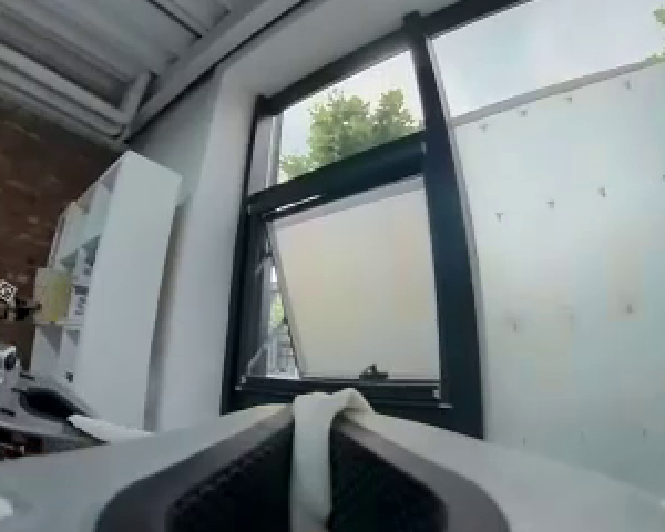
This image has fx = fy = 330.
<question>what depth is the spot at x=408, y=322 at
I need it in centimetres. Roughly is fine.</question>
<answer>114 cm</answer>
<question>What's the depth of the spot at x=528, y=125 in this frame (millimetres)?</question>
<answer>947 mm</answer>
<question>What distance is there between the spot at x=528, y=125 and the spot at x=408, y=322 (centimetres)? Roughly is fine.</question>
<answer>76 cm</answer>
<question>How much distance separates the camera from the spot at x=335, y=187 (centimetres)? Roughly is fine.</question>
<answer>128 cm</answer>
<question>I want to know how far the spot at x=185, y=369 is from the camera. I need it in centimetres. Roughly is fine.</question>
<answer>119 cm</answer>
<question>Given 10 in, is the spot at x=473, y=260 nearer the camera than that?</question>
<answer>no</answer>
